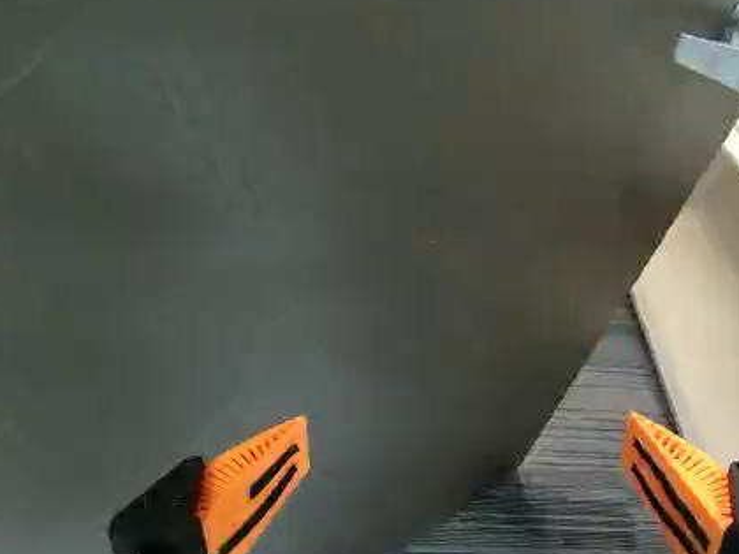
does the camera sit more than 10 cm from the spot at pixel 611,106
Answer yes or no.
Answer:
yes
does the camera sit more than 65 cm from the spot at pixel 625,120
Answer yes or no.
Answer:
no
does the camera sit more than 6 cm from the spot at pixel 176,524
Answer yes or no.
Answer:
yes
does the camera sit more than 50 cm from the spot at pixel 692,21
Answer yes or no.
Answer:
no
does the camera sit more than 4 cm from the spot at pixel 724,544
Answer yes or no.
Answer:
yes
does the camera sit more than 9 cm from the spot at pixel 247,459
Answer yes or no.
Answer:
yes
